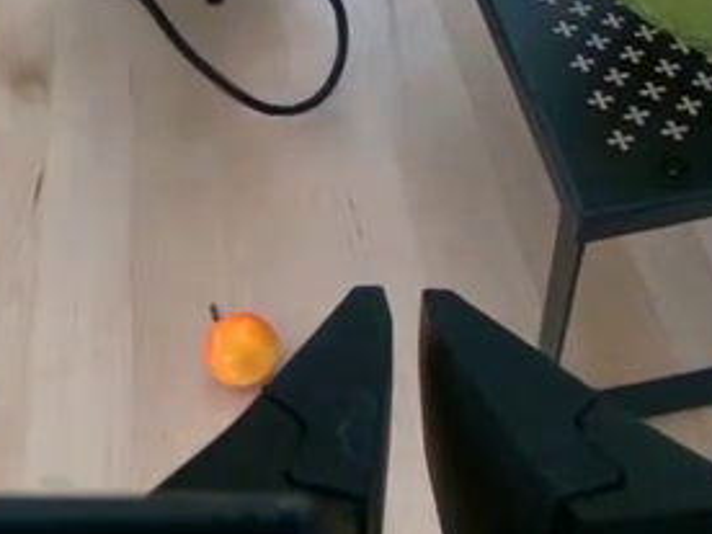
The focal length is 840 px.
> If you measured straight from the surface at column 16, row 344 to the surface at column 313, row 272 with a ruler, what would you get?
I'd say 14.4 cm.
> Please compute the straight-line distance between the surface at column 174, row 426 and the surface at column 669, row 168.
I'd say 23.4 cm.
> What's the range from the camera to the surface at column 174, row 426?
36.7 cm from the camera.
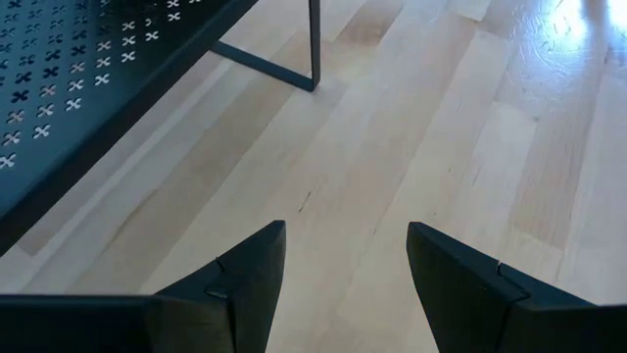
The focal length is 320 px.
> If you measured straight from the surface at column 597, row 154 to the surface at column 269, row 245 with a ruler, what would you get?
I'd say 35.7 cm.
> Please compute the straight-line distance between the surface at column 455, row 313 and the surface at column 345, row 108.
I'd say 27.0 cm.
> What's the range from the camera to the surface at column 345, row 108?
32.5 cm from the camera.
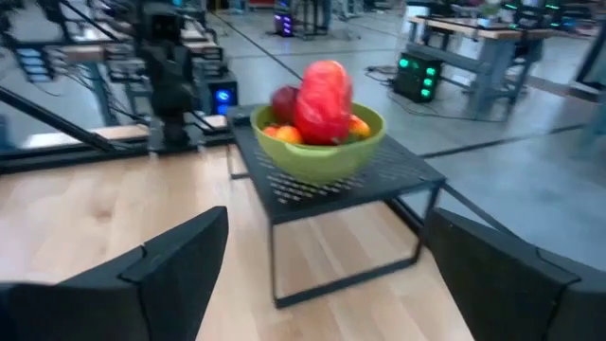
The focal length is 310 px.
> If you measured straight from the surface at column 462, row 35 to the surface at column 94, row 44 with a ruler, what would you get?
I'd say 347.0 cm.
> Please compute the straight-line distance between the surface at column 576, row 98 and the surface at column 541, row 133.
I'd say 156.1 cm.
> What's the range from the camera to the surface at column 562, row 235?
173.1 cm from the camera.
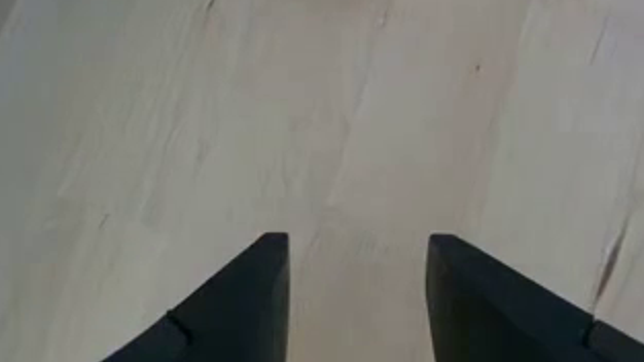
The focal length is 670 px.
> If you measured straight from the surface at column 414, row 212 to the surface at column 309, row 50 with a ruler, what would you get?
I'd say 7.0 cm.
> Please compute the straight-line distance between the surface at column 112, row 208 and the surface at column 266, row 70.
I'd say 7.5 cm.
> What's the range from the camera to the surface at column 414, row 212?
23.4 cm from the camera.
